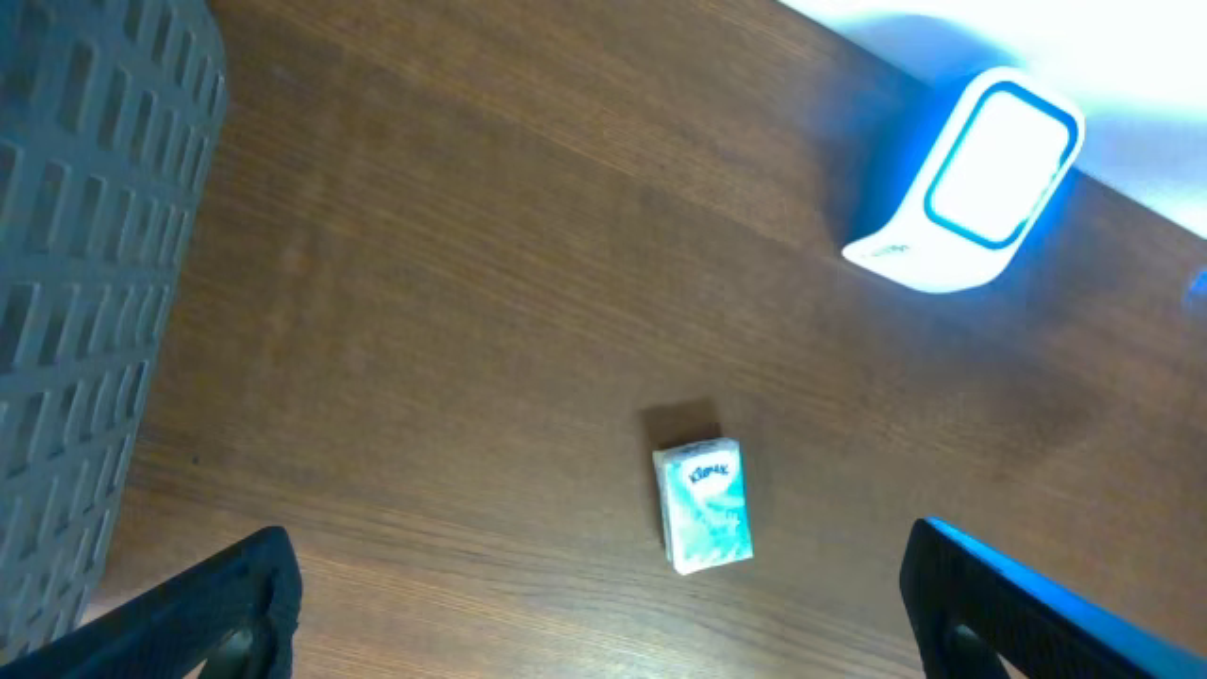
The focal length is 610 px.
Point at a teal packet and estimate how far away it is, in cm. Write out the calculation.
Pixel: (702, 480)
Edge pixels: (695, 443), (712, 567)
Size in the image = √((712 - 695)² + (567 - 443)²) = 125 px
True size ≈ 7.8 cm
Depth = focal length × true size / size in the image = 610 × 7.8 / 125 = 38.1 cm
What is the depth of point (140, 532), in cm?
33.6
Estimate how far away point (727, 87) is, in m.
0.41
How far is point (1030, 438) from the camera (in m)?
0.48
